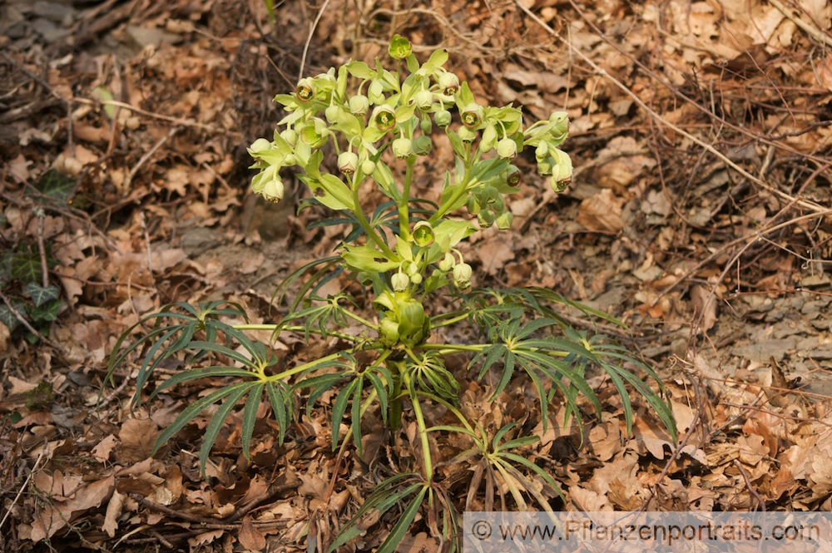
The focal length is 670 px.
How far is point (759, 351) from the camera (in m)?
2.598
